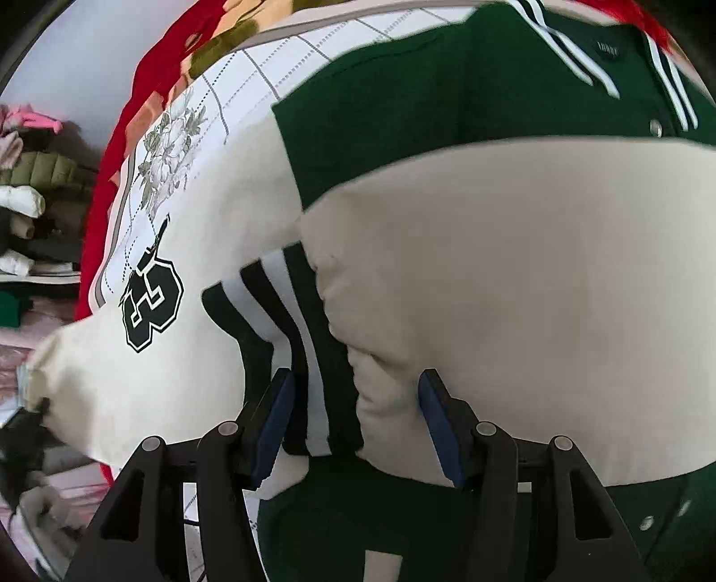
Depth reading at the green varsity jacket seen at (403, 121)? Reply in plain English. The green varsity jacket seen at (403, 121) sits 11.2 cm from the camera.
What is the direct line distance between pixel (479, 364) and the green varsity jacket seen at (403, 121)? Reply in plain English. The green varsity jacket seen at (403, 121) lies at a distance from pixel (479, 364) of about 11.7 cm.
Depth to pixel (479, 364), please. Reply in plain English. The camera sees pixel (479, 364) at a depth of 10.0 cm.
